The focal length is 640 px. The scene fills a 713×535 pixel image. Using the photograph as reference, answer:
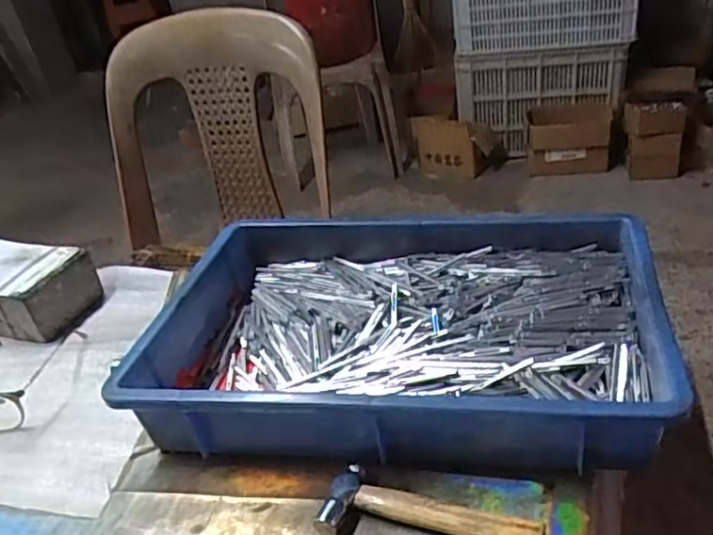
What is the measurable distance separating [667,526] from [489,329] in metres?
0.66

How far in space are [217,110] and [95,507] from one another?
0.70 meters

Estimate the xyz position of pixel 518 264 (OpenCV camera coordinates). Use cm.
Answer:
(15.8, -0.3, 61.7)

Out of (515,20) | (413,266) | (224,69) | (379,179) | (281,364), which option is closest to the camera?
(281,364)

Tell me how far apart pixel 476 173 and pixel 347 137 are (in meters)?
0.57

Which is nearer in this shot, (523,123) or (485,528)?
(485,528)

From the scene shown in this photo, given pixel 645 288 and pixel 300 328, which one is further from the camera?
pixel 300 328

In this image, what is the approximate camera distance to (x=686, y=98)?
1.77 m

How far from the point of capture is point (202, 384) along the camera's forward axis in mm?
597

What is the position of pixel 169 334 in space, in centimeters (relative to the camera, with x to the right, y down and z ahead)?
(-16.5, 6.1, 58.3)

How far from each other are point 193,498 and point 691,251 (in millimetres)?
1410

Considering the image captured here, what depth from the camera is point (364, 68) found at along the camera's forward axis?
1897 millimetres

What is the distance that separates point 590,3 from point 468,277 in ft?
4.41

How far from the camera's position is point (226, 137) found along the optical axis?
1.08 m

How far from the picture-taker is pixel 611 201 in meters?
1.77

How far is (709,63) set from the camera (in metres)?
1.85

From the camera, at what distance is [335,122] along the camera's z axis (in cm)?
238.8

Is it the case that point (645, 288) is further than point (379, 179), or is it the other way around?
point (379, 179)

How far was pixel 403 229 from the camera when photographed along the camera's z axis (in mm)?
663

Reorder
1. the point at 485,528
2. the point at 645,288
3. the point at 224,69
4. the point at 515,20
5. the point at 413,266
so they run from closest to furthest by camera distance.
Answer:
the point at 485,528 < the point at 645,288 < the point at 413,266 < the point at 224,69 < the point at 515,20

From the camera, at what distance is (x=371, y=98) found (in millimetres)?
2037

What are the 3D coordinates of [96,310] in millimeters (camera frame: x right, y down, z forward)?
(-283, 50, 733)

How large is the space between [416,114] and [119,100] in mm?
1172
